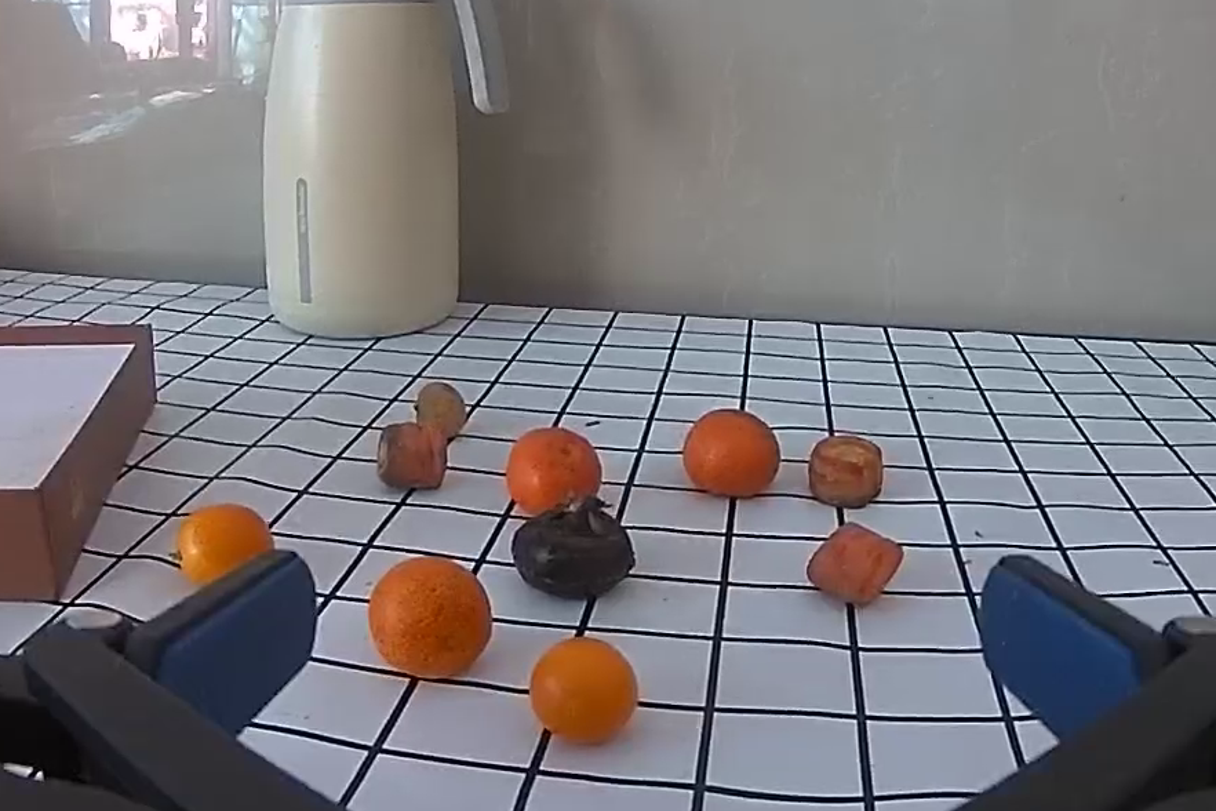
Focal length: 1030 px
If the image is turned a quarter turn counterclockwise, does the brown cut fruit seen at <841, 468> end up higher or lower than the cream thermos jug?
higher

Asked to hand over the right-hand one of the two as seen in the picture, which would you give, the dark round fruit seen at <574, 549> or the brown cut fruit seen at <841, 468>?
the brown cut fruit

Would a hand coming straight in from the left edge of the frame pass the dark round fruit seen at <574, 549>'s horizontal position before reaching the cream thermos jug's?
no

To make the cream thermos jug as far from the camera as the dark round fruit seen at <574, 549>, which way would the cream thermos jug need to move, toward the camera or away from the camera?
toward the camera

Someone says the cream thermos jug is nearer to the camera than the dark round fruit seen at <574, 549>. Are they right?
no

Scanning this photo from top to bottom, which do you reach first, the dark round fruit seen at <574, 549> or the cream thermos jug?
the cream thermos jug

